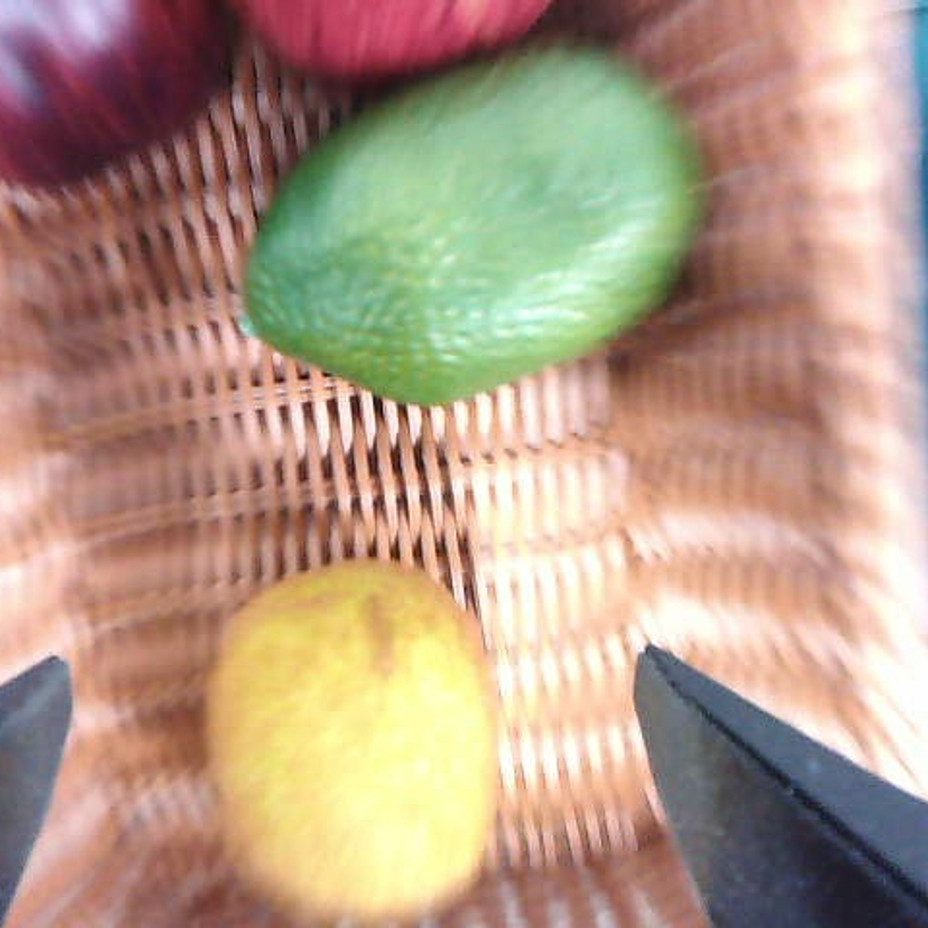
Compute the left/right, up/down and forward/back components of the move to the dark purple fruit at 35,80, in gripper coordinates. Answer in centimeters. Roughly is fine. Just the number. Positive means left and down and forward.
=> 6, -8, 6
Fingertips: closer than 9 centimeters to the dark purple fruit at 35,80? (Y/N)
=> N.
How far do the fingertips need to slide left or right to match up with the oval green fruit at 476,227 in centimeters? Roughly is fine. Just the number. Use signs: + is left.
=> -2
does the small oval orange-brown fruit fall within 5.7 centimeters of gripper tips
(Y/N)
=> Y.
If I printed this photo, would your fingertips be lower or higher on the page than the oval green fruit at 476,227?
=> Lower.
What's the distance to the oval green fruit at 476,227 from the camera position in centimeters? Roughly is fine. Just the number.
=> 14
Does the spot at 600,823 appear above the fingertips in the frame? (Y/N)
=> N.
